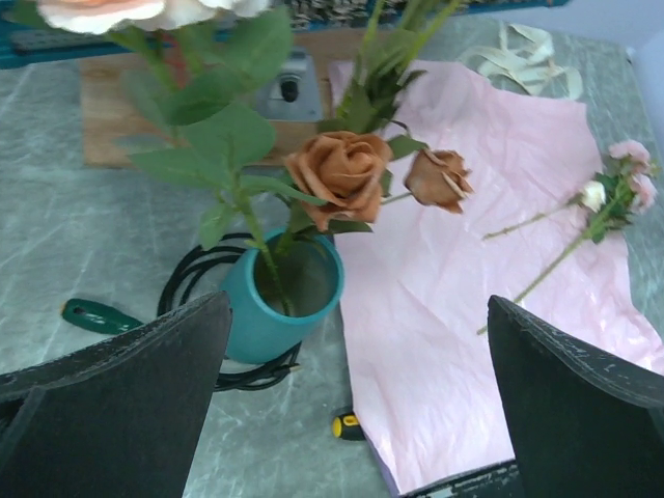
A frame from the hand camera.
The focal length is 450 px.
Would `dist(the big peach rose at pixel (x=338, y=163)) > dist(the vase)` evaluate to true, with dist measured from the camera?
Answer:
No.
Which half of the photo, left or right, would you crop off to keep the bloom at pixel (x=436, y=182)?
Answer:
Left.
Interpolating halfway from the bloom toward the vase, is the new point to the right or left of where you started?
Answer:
Left.
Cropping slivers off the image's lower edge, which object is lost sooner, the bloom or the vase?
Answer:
The vase.
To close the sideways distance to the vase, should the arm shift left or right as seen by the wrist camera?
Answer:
Left.
